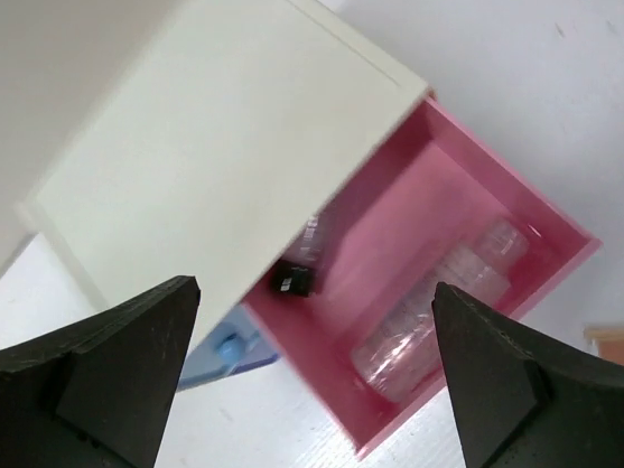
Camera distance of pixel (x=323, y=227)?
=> 12.0 inches
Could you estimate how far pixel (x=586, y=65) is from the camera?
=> 13.5 inches
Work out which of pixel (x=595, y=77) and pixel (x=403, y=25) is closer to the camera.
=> pixel (x=595, y=77)
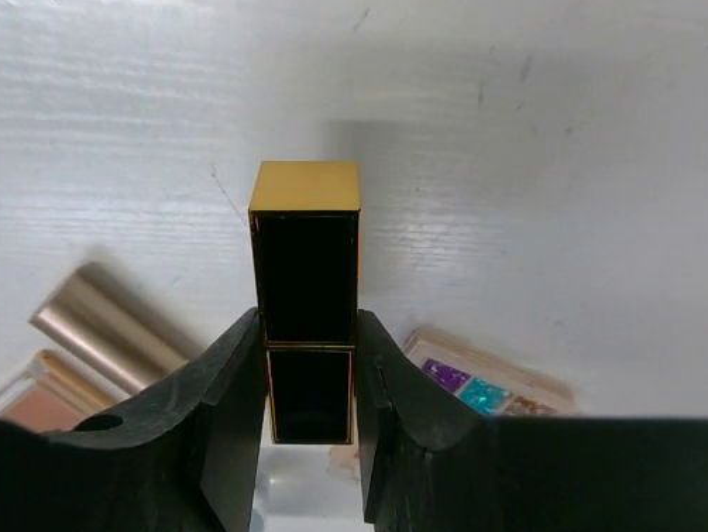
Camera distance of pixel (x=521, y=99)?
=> 6.1 inches
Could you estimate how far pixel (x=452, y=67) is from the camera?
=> 5.9 inches
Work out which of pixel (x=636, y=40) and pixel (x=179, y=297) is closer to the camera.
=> pixel (x=636, y=40)
